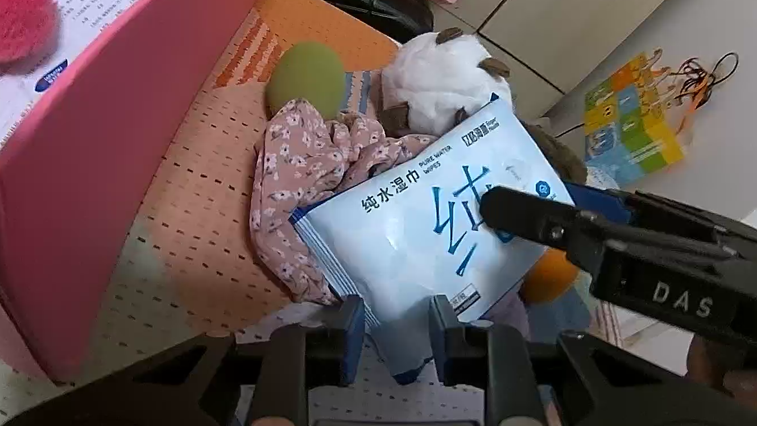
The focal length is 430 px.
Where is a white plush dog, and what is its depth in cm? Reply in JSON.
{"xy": [440, 88], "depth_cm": 23.1}
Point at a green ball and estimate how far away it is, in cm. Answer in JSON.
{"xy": [306, 77], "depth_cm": 19.4}
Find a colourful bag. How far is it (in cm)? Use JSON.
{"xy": [634, 128], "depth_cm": 72.5}
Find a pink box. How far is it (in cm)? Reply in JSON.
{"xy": [105, 128], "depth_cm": 6.5}
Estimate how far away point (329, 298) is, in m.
0.158
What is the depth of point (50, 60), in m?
0.140
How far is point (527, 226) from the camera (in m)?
0.161
